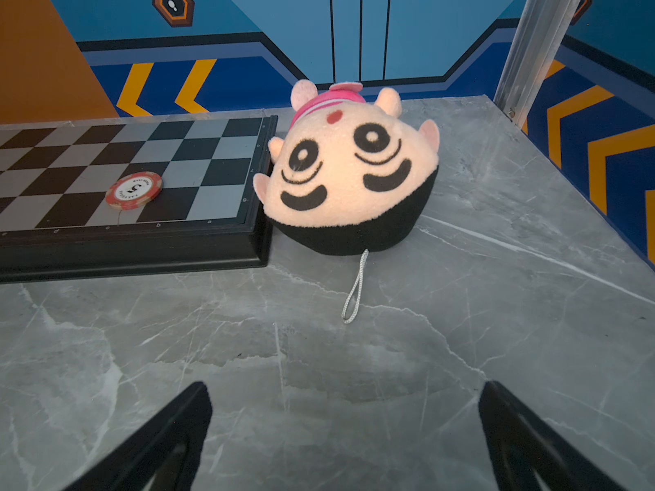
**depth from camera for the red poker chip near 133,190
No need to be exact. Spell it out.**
Twenty-two centimetres

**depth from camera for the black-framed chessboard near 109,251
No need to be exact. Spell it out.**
Twenty-one centimetres

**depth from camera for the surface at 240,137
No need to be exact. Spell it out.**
Twenty-seven centimetres

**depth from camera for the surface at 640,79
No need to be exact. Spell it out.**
Twenty-four centimetres

